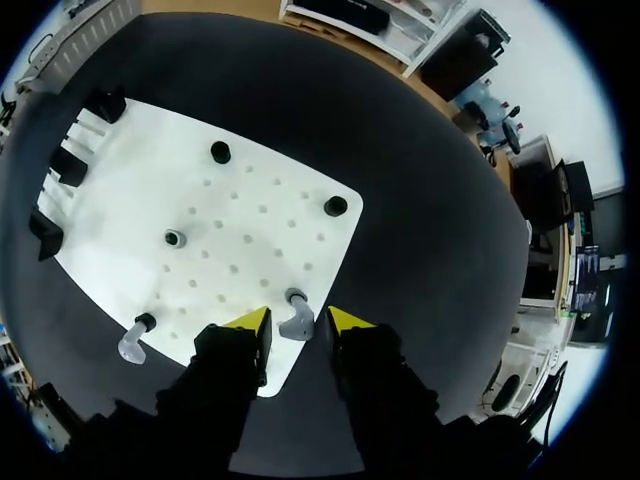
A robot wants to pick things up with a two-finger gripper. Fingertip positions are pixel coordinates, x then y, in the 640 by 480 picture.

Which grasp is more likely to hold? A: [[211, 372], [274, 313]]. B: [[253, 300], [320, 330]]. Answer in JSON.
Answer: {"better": "B", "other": "finger_hits_object"}

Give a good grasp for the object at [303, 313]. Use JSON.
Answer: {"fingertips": [[269, 292], [316, 325]]}

